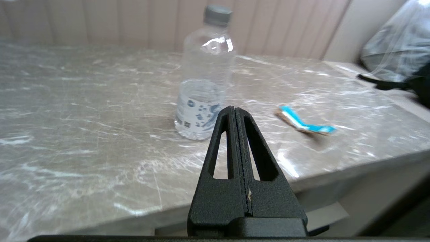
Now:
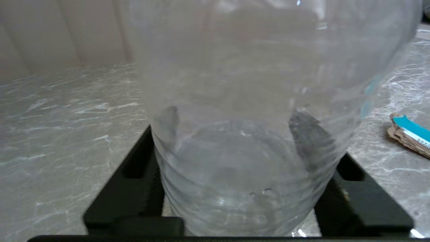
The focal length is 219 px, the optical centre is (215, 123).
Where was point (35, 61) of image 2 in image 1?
[96, 36]
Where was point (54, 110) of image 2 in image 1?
[107, 66]
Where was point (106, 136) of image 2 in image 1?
[136, 84]
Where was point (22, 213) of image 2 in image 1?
[102, 102]
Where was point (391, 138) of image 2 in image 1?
[276, 113]
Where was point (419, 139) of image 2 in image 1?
[282, 113]
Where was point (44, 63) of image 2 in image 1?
[101, 39]
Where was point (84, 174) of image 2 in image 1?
[126, 95]
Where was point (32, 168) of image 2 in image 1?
[102, 88]
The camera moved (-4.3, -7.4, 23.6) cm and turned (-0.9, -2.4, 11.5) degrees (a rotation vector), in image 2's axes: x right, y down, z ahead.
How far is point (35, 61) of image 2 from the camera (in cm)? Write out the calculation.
Match in image 1: (96, 36)
Lens distortion: small
Without the rotation = (96, 36) rotated by (0.9, 2.4, -11.5) degrees = (92, 58)
Shift in x = 92 - 35 = 57 px
Pixels from centre = 92 - 215 = -123 px
Depth = (focal length · move right - pixels from centre · move ahead) / shift = (219 · (-4.3) - (-123) · 23.6) / 57 = (-941.7 - (-2902.8)) / 57 = 1961.1 / 57 = 34.4 cm
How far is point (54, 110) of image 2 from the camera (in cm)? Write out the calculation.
Match in image 1: (107, 66)
Lens distortion: small
Without the rotation = (107, 66) rotated by (0.9, 2.4, -11.5) degrees = (108, 85)
Shift in x = 108 - 54 = 54 px
Pixels from centre = 108 - 215 = -107 px
Depth = (focal length · move right - pixels from centre · move ahead) / shift = (219 · (-4.3) - (-107) · 23.6) / 54 = (-941.7 - (-2525.2)) / 54 = 1583.5 / 54 = 29.3 cm
